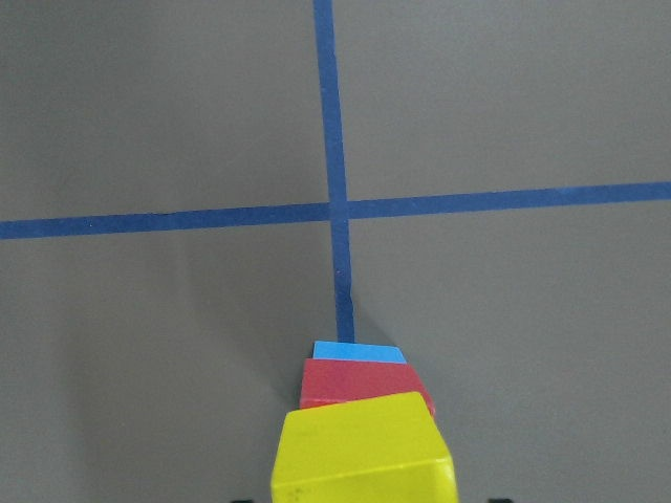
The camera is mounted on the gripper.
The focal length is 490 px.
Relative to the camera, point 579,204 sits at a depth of 10.5 in.
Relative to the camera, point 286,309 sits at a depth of 10.7 in.
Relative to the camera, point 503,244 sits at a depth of 10.6 in.
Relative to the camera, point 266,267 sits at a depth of 10.6 in.
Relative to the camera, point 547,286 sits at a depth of 10.7 in.
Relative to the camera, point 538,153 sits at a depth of 10.4 in.
